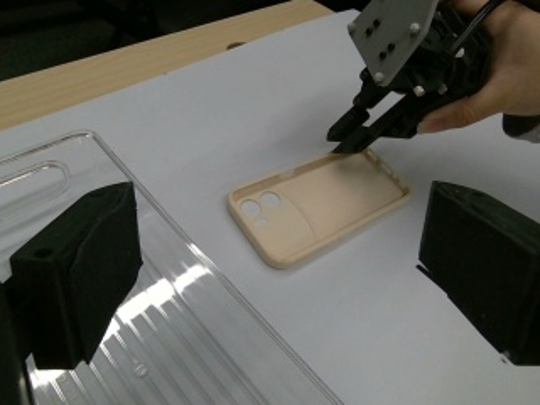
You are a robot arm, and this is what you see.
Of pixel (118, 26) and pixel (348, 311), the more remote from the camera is pixel (118, 26).
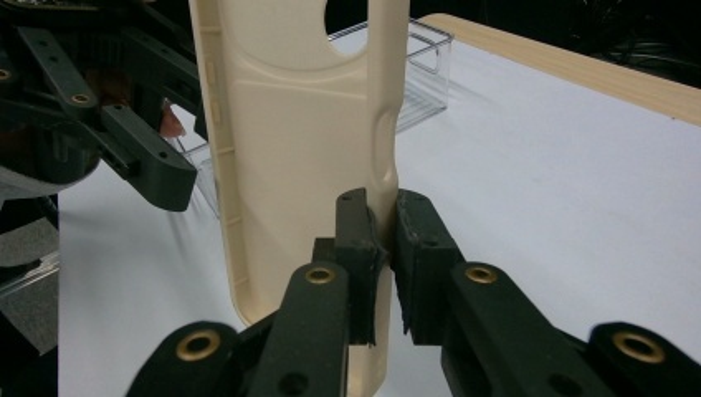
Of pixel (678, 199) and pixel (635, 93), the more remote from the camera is pixel (635, 93).
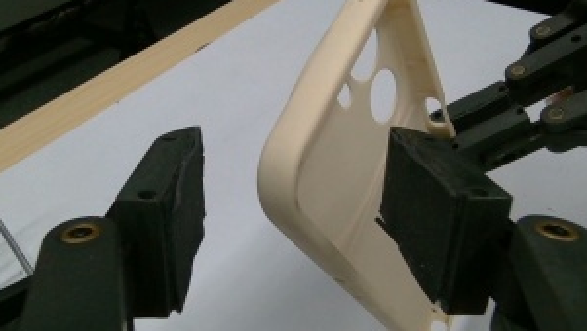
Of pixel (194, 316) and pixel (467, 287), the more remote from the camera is pixel (194, 316).
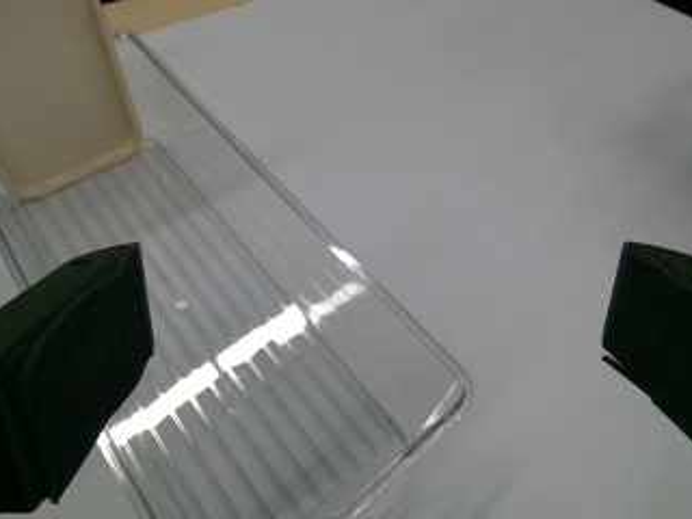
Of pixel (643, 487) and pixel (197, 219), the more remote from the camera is pixel (197, 219).
